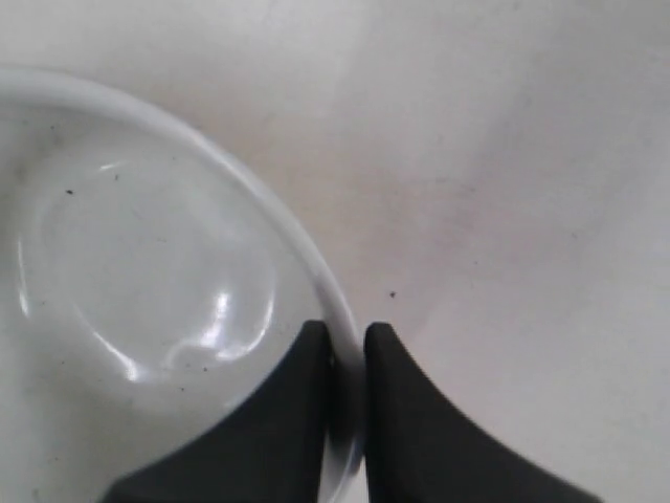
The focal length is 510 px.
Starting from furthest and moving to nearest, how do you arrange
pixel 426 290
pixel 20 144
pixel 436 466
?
1. pixel 426 290
2. pixel 20 144
3. pixel 436 466

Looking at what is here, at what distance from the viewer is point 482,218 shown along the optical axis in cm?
14.6

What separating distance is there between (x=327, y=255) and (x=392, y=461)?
0.092 meters

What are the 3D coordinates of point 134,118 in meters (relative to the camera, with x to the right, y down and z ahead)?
(-0.050, -0.028, 0.130)

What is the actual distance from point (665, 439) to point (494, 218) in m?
0.100

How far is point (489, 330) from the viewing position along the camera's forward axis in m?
0.160

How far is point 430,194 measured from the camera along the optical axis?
0.144 metres

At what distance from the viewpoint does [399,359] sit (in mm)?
98

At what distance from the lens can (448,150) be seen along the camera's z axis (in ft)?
0.456

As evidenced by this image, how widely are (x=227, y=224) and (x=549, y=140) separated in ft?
0.286

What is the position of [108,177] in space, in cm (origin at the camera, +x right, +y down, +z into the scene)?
(-5.8, -1.4, 13.4)

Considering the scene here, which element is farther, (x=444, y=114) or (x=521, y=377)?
(x=521, y=377)

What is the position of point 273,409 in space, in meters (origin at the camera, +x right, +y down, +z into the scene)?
(-0.009, 0.027, 0.078)

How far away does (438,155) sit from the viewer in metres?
0.140

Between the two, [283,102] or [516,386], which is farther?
[516,386]

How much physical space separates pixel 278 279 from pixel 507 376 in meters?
0.082

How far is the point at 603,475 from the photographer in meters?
0.180

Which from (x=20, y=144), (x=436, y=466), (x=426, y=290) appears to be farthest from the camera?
(x=426, y=290)

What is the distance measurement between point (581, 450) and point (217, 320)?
0.428ft

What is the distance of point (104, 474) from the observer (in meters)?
0.146

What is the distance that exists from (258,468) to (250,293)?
0.273 ft

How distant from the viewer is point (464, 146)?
138mm
